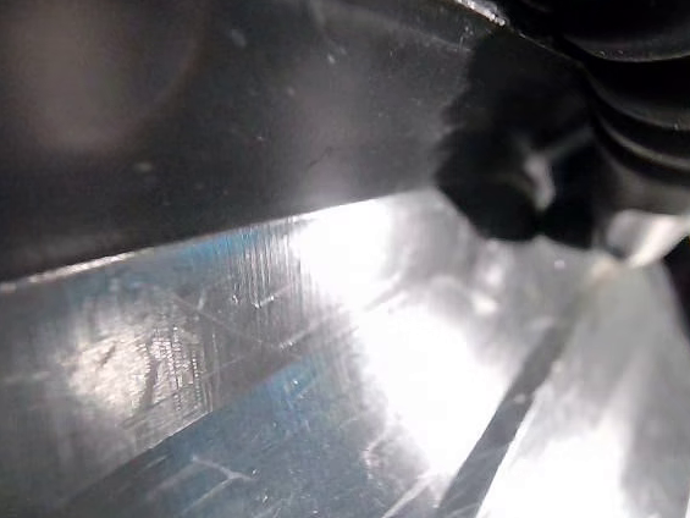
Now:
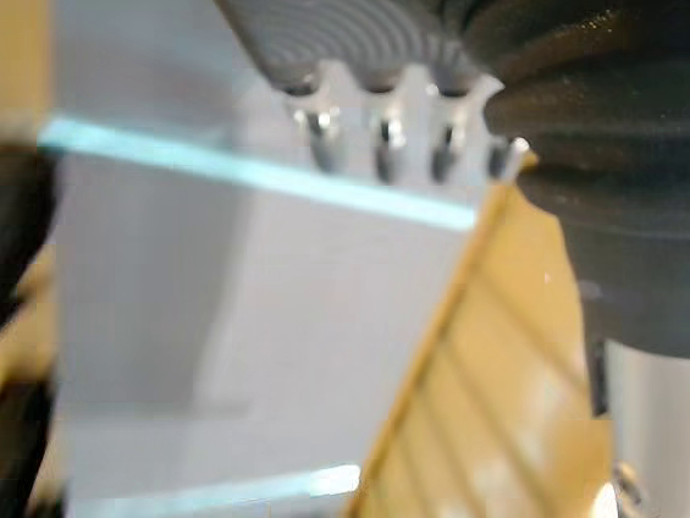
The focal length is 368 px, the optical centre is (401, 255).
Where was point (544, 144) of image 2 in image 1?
on the gripper
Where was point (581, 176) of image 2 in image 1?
on the gripper
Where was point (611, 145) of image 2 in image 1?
on the gripper
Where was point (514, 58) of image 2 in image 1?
on the gripper
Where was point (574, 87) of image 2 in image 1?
on the gripper
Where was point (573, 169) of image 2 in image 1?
on the gripper
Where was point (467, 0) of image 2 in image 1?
on the gripper
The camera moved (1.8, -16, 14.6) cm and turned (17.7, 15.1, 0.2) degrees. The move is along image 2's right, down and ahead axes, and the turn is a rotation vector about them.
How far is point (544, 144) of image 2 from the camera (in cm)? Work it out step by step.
In image 1: it moves with the camera, so can't triangulate
Estimated depth ≈ 7.3 cm
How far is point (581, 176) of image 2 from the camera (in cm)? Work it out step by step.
In image 1: it moves with the camera, so can't triangulate
Estimated depth ≈ 7.1 cm
